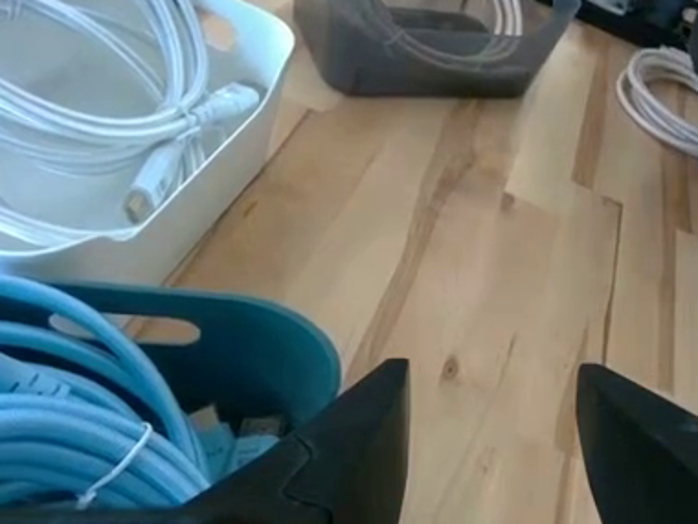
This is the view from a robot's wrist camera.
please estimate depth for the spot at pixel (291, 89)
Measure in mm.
The camera is separated from the spot at pixel (291, 89) by 434 mm.
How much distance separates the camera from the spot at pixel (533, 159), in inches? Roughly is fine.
Looking through the camera, the spot at pixel (533, 159) is about 17 in away.
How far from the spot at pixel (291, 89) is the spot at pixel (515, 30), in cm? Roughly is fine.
The direct distance between the spot at pixel (515, 30) and the spot at pixel (291, 89) works out to 19 cm.
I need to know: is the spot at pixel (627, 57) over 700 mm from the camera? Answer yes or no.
no
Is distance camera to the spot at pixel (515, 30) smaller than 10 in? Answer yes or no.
no
